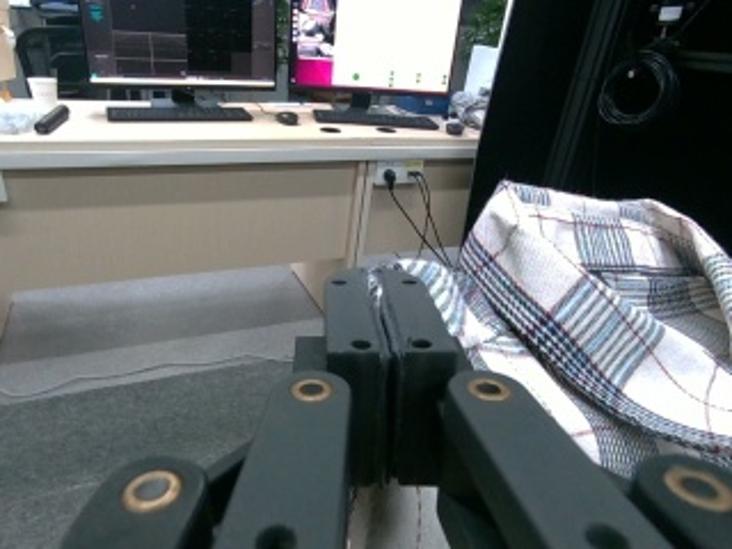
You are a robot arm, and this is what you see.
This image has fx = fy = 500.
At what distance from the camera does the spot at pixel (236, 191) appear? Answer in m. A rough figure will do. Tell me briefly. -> Roughly 1.4 metres from the viewpoint.
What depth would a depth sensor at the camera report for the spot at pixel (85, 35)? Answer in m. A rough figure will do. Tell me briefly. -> Looks like 1.4 metres.
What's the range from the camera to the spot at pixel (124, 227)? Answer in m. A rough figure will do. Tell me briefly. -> Its depth is about 1.3 metres.
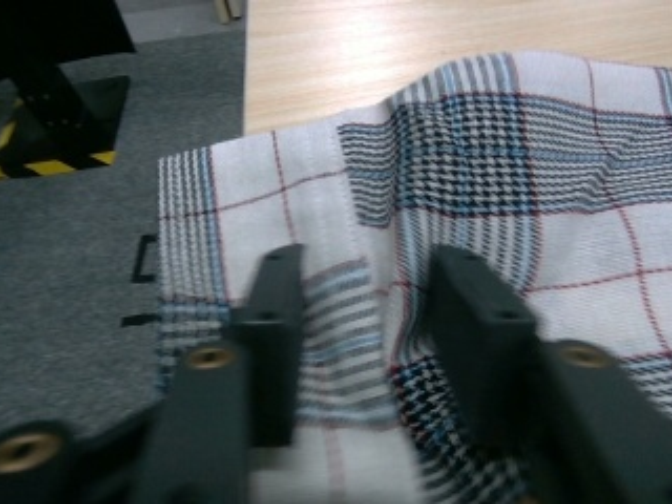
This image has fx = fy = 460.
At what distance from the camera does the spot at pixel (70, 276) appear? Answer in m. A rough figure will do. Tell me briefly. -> Roughly 0.9 metres from the viewpoint.
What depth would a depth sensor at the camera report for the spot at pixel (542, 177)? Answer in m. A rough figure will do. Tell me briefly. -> Looks like 0.1 metres.
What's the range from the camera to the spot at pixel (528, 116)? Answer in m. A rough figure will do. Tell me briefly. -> Its depth is about 0.1 metres.
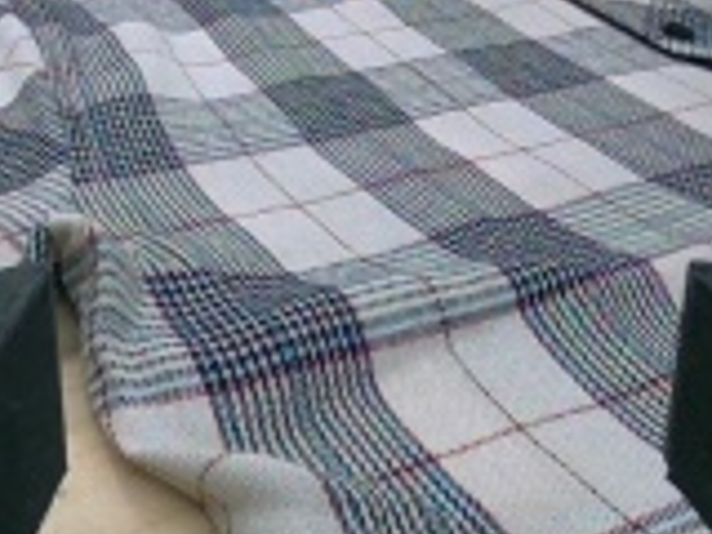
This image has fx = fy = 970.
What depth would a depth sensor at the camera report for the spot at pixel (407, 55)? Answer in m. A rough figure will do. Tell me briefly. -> Looks like 0.3 metres.
